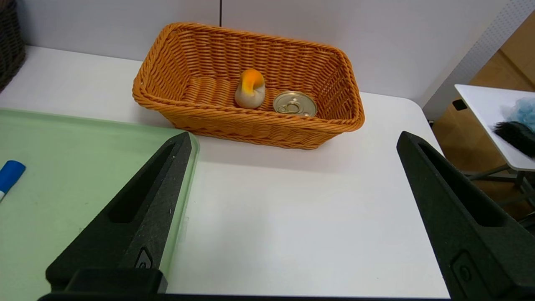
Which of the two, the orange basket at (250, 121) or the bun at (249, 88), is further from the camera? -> bun
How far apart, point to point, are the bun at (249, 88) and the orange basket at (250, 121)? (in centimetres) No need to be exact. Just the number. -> 10
